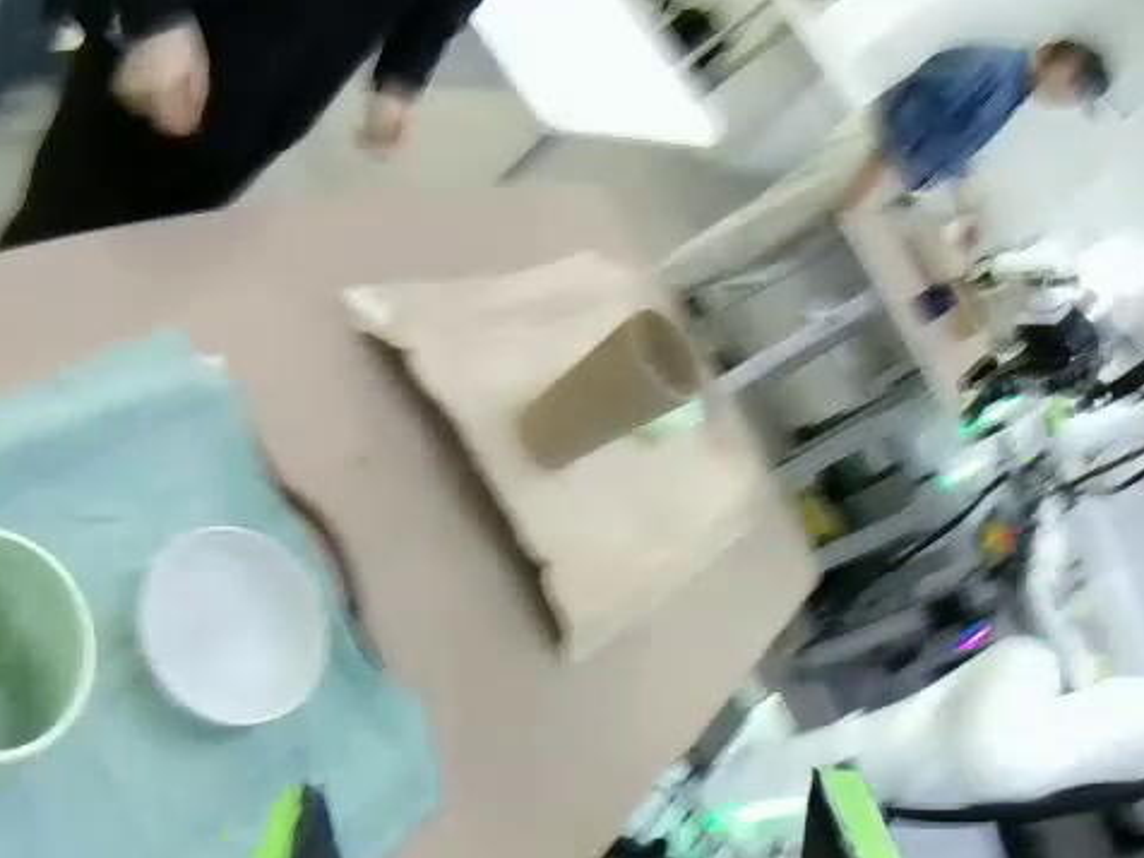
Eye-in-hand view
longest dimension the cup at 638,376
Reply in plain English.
The maximum extent of the cup at 638,376 is roughly 16.5 cm.

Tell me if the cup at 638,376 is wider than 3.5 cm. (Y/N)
Y

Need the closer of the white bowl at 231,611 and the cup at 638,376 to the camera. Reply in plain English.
Comparing the white bowl at 231,611 and the cup at 638,376, the smaller distance from the camera belongs to the white bowl.

